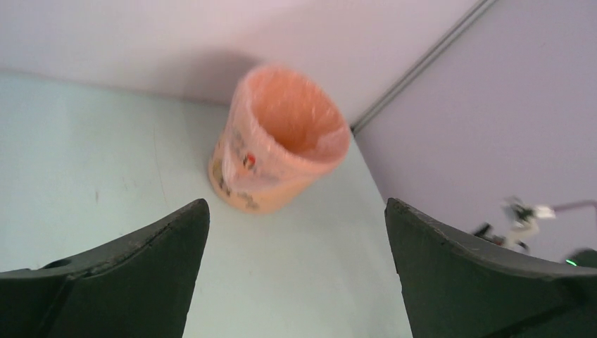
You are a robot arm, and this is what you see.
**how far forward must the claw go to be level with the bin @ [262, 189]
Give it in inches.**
10.1 inches

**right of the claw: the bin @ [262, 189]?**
no

